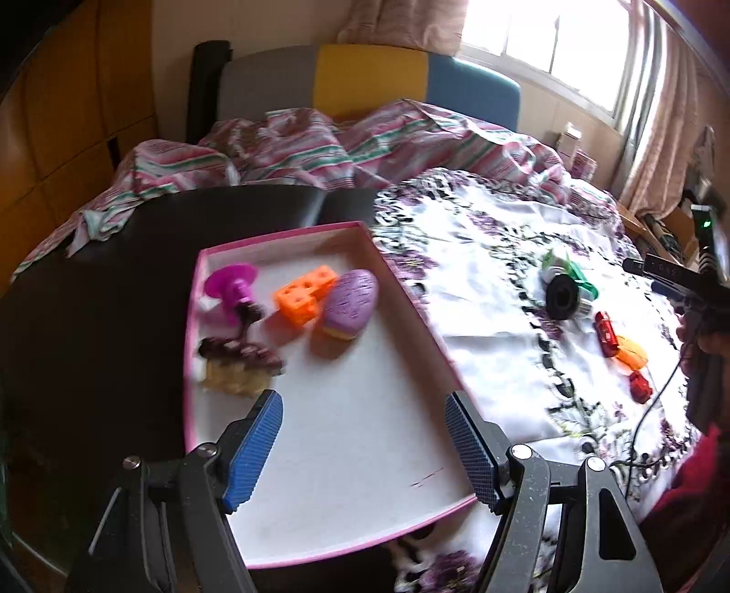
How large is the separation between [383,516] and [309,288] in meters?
0.194

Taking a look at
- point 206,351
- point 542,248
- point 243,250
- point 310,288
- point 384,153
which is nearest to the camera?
point 206,351

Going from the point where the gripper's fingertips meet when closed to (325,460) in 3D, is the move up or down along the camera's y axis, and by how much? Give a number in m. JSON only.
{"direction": "down", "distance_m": 0.062}

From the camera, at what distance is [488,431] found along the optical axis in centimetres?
8.2

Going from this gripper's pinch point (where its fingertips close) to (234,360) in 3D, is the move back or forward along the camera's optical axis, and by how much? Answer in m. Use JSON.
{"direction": "forward", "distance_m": 0.031}

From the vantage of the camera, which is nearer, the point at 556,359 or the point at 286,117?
the point at 556,359

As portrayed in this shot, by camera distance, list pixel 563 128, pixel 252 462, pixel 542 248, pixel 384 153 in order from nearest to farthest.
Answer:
pixel 252 462
pixel 542 248
pixel 384 153
pixel 563 128

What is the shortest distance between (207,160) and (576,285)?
0.720 m

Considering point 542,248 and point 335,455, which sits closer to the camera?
point 335,455

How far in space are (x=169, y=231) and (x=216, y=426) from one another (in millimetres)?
349

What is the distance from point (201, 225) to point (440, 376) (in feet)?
1.310

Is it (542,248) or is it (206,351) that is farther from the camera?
(542,248)

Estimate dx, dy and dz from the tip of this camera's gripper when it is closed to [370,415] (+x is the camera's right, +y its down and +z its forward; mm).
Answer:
(6, 36, 68)

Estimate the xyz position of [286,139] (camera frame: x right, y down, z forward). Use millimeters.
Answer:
(-188, -446, 575)

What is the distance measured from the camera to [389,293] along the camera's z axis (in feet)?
0.882

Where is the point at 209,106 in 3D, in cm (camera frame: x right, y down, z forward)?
(-58.6, -81.5, 72.0)

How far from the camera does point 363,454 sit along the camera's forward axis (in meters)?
0.179

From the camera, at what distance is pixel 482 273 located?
334 mm

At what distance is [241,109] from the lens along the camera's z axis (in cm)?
72.4

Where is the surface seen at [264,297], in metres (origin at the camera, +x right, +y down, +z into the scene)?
(-0.097, -0.022, 0.267)

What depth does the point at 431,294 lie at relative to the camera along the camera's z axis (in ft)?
0.959

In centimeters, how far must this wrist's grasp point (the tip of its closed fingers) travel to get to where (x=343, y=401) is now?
8.0

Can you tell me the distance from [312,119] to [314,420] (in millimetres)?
771

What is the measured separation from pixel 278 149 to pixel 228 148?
197mm

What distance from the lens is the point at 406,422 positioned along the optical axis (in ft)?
0.641

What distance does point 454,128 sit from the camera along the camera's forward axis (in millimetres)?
590

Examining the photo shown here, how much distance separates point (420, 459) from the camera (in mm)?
177
